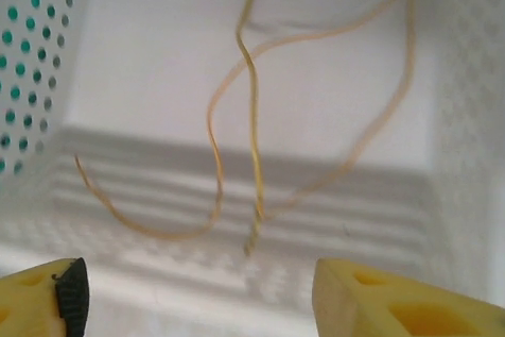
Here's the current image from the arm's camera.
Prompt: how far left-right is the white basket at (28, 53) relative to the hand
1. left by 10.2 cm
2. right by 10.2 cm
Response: 1

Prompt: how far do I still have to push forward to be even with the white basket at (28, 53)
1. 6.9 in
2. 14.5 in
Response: 1

